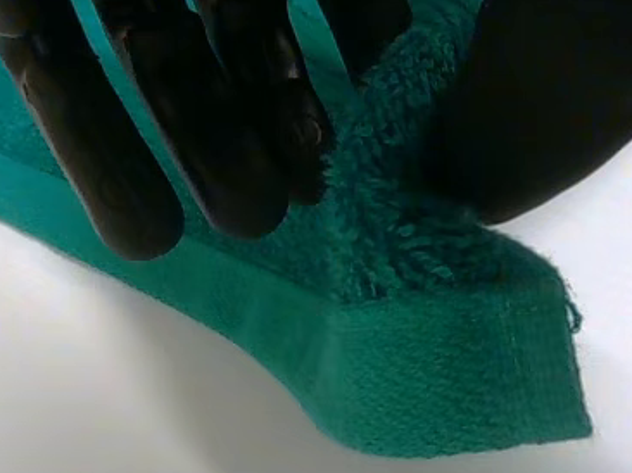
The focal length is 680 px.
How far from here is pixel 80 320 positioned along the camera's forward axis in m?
0.251

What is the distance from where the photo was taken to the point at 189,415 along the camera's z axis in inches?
9.16

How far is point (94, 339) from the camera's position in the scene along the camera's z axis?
9.73 inches

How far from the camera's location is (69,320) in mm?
251

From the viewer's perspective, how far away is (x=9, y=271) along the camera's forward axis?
0.855 ft
